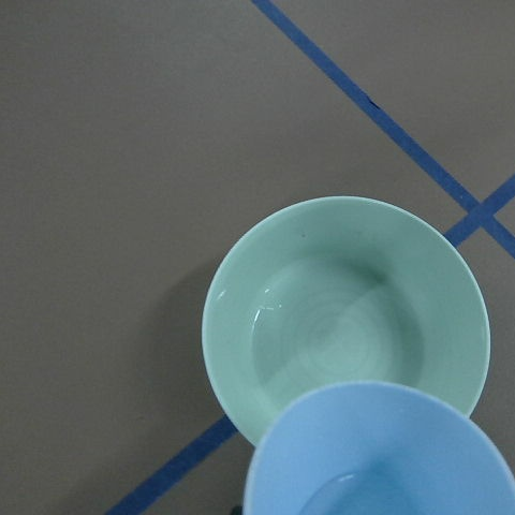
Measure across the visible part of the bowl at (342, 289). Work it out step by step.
Physical size ≈ 12.0 cm
Edge pixels: (201, 333), (480, 293)
Size in pixels = √((480 − 201)² + (333 − 293)²) = 282 px
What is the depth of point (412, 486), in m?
0.17
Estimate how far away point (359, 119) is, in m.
0.30
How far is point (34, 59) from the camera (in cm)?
30.1
